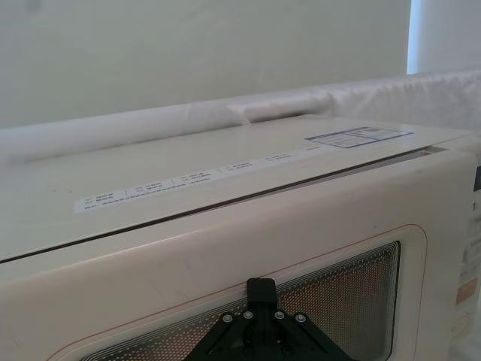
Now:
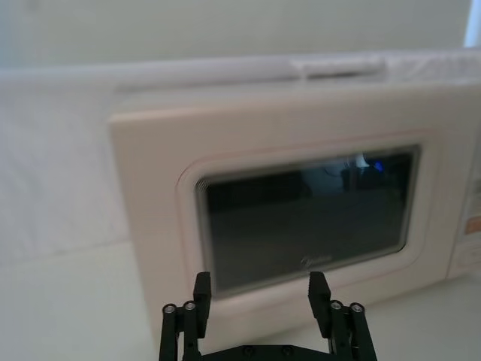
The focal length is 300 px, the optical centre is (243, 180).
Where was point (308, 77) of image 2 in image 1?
[251, 122]
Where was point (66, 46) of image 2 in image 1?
out of view
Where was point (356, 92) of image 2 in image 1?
[297, 195]
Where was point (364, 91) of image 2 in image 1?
[308, 192]
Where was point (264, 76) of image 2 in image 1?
[199, 126]
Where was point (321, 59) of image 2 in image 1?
[264, 101]
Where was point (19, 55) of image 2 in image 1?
out of view
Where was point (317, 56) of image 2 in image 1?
[259, 96]
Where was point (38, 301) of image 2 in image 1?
out of view
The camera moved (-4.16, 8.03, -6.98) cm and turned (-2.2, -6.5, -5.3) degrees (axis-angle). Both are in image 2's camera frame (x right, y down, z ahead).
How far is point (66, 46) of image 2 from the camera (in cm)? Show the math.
Same point in image 1: out of view, so can't triangulate
Depth ≈ 49.7 cm
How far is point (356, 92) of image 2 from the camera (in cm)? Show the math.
Same point in image 1: (297, 195)
Lens distortion: small
With the camera's turn undone = (297, 195) rotated by (2.2, 6.5, 5.3) degrees = (332, 190)
Shift in y = 190 - 92 = 98 px
Pixels from centre = 190 - 180 = 10 px
Depth = (focal length · move down - pixels from centre · move ahead) / shift = (300 · 8.03 - 10 · (-6.98)) / 98 = (2409 - (-69.8)) / 98 = 2478.8 / 98 = 25.3 cm
